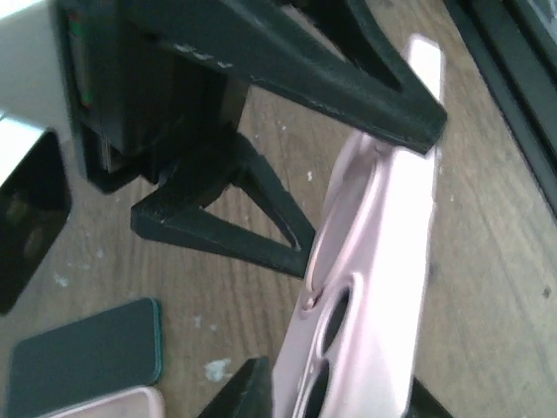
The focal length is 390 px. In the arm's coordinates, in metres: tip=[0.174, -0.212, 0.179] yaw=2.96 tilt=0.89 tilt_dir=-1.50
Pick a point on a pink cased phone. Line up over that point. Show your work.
Pink cased phone: at (344, 366)
Going straight down, the gripper lands at: (323, 383)
Error right in the picture ≈ 0.012 m
Error up in the picture ≈ 0.001 m
Picture right, in the arm's axes = (cos(yaw), sin(yaw)) = (cos(2.96), sin(2.96)) = (-0.984, 0.181)
Picture up, in the arm's axes = (-sin(yaw), cos(yaw)) = (-0.181, -0.984)
Move = error right * picture right + error up * picture up = 0.012 * (-0.984, 0.181) + 0.001 * (-0.181, -0.984) = (-0.012, 0.001) m
Target = tip + move = (0.174, -0.212) + (-0.012, 0.001) = (0.162, -0.211) m
Length of the move = sqrt((-0.012)^2 + 0.001^2) = 0.012 m
Lined up before the move (within 0.02 m)? 0.012 < 0.02, so yes
